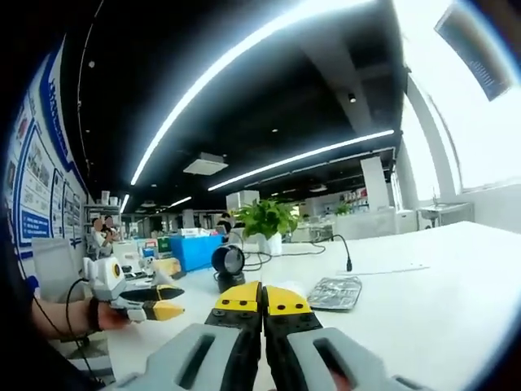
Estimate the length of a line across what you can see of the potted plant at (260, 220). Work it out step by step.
True size ~ 27.5 cm
Opposite edges: (240, 208), (283, 233)
Size in pixels = sqrt((283 - 240)**2 + (233 - 208)**2) = 50 px
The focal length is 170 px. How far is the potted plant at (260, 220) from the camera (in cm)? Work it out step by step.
Distance from the camera = focal length * true size / size in pixels = 170 * 27.5 / 50 = 93.5 cm
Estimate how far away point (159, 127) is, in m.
2.275
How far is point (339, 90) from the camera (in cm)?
216.3
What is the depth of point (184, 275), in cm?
58.2
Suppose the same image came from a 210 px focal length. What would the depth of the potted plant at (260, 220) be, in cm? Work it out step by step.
Distance from the camera = focal length * true size / size in pixels = 210 * 27.5 / 50 = 115.5 cm
